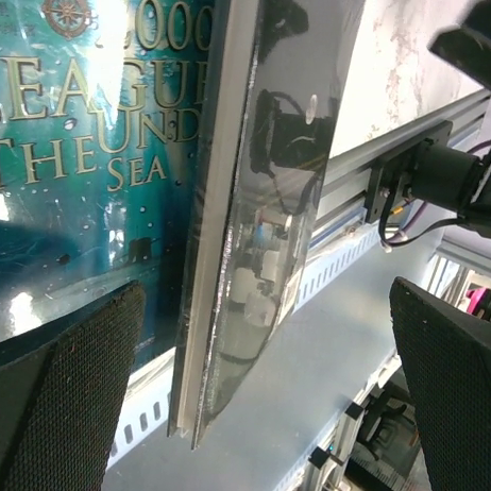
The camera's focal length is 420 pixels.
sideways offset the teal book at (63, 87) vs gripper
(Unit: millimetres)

left: 57 mm

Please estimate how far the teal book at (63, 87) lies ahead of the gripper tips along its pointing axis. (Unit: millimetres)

27 mm

